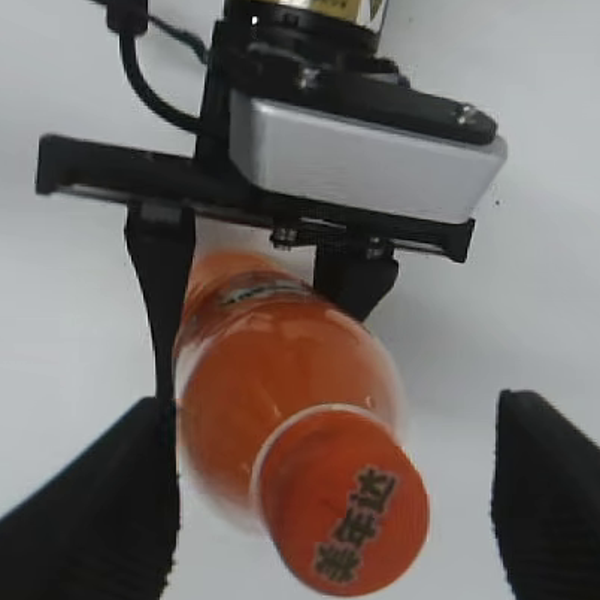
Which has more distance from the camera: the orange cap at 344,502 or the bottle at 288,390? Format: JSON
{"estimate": "bottle"}
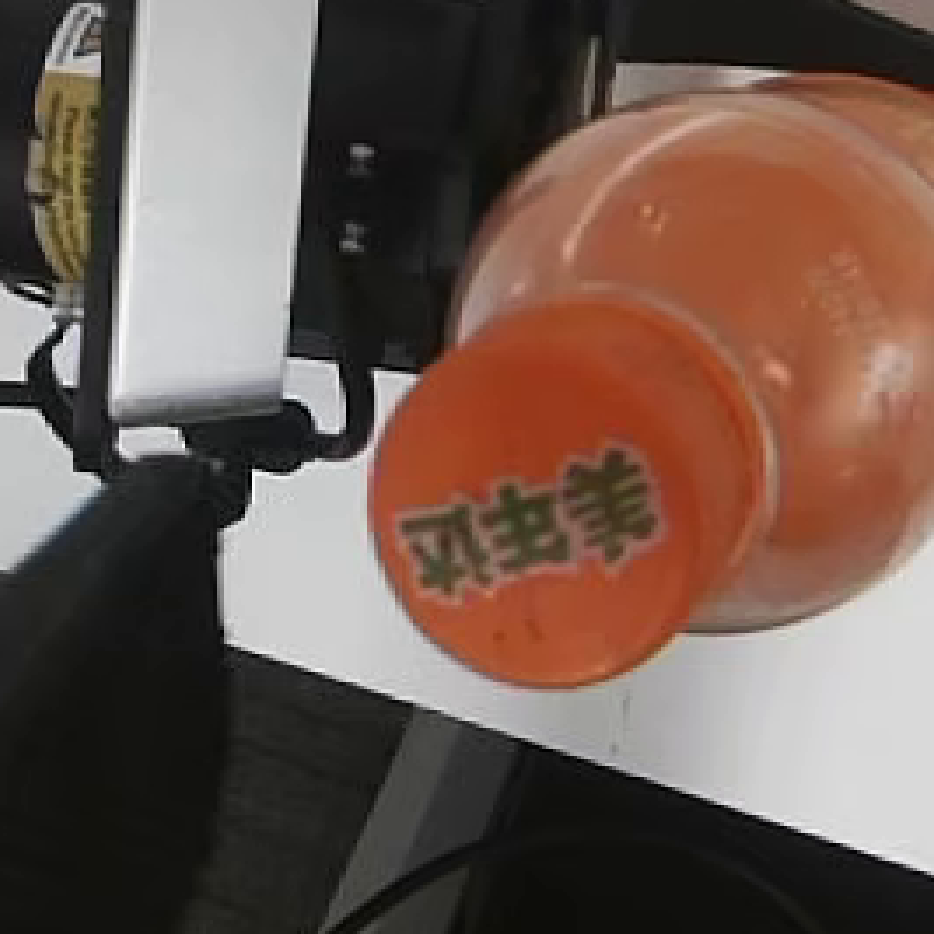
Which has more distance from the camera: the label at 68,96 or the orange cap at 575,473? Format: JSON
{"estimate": "label"}
